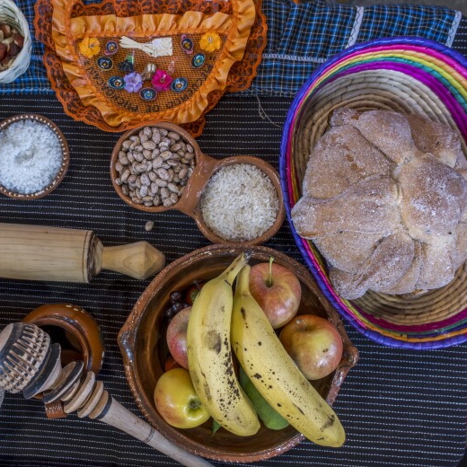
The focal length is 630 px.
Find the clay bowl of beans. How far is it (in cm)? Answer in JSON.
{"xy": [198, 185], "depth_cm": 72.6}
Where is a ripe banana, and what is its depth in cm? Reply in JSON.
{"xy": [278, 372], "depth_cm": 61.4}
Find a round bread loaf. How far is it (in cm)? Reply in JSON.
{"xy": [389, 202], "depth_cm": 62.7}
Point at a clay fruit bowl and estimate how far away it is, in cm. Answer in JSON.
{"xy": [154, 343], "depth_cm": 73.6}
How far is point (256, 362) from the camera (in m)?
0.621
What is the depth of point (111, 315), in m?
0.782
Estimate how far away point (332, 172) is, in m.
0.648
